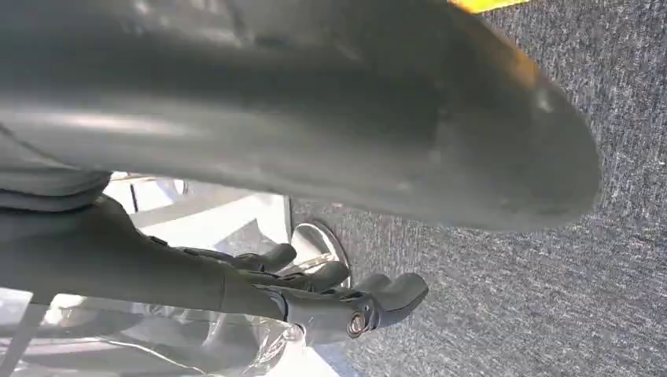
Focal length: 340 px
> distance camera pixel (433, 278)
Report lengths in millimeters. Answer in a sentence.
Along the camera's viewing axis, pixel (433, 278) is 771 millimeters out.
